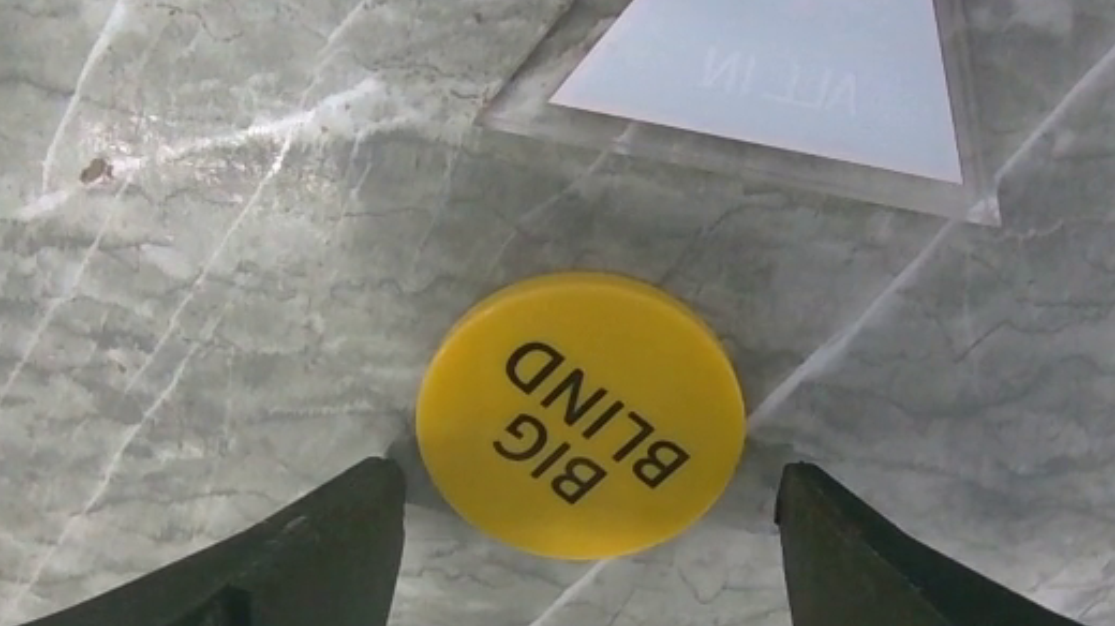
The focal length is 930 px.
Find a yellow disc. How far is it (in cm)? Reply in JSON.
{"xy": [582, 399], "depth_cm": 14.1}
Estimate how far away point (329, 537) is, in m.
0.113
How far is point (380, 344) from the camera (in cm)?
14.1
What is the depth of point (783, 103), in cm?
11.7
